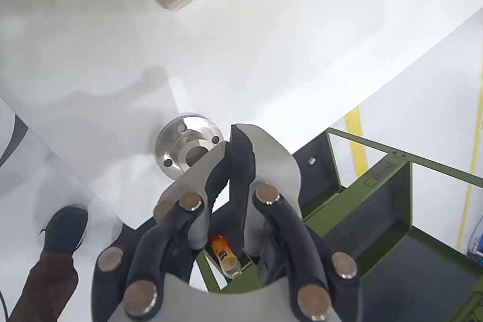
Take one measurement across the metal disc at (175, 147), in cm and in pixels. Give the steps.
True size ≈ 5.3 cm
Endpoints: (157, 163), (210, 120)
Size in the image = √((210 − 157)² + (163 − 120)²) = 68 px
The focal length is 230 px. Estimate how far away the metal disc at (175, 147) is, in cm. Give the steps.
Depth = focal length × true size / size in the image = 230 × 5.3 / 68 = 17.9 cm
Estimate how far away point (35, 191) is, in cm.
69.6
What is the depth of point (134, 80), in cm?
16.4
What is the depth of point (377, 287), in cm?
69.0
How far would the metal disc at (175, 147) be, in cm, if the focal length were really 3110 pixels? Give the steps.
Depth = focal length × true size / size in the image = 3110 × 5.3 / 68 = 242.4 cm
